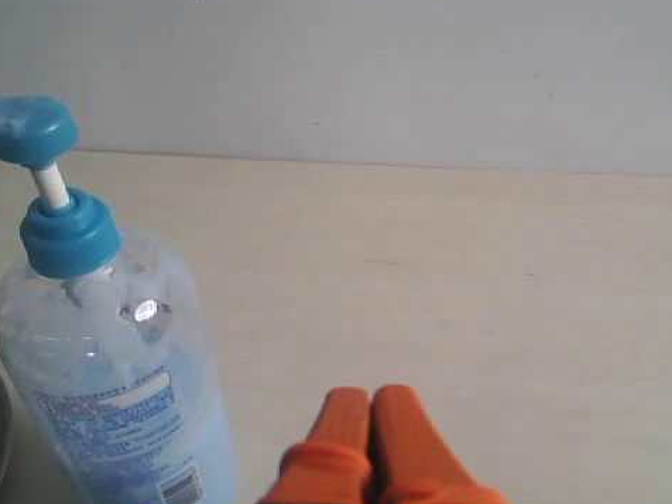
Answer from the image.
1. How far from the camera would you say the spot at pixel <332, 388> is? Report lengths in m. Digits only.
0.472
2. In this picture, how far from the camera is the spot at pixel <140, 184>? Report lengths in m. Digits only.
0.664
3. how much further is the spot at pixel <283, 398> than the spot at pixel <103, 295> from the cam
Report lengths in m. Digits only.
0.183
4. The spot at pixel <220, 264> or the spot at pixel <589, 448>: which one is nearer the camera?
spot at pixel <589, 448>
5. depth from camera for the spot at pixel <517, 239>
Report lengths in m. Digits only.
0.585
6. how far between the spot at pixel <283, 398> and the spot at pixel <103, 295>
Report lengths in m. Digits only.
0.208
